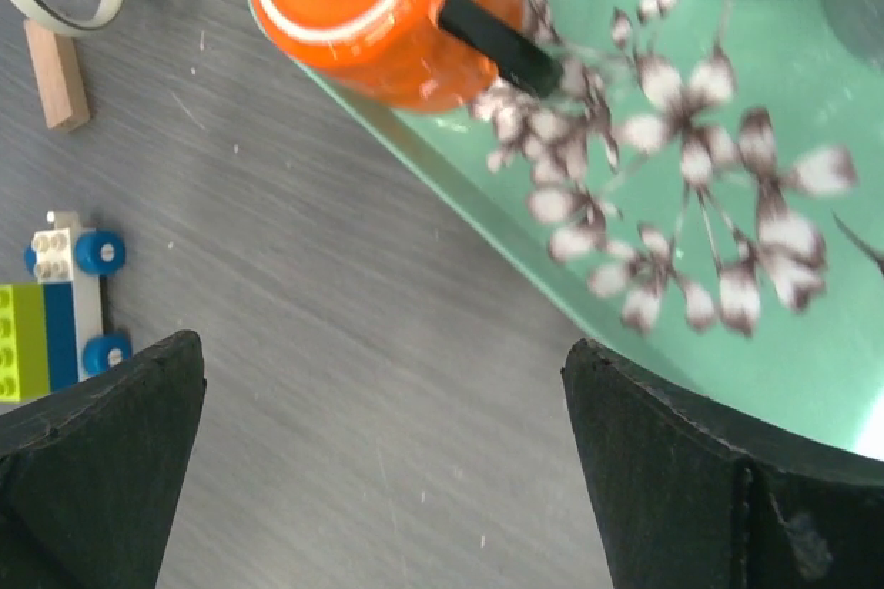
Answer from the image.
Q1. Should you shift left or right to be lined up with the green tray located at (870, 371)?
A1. right

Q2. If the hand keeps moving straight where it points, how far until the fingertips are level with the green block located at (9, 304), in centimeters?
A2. 12.0

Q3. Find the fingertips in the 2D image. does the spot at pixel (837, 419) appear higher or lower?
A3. Lower

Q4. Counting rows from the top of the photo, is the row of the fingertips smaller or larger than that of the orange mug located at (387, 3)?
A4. Larger

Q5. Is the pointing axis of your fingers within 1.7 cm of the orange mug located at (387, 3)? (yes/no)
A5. No

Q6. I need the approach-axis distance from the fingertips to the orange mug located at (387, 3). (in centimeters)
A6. 11.7

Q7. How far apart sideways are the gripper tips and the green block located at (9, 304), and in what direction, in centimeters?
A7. left 20.6

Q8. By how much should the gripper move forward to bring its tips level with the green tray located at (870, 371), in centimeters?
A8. 3.2

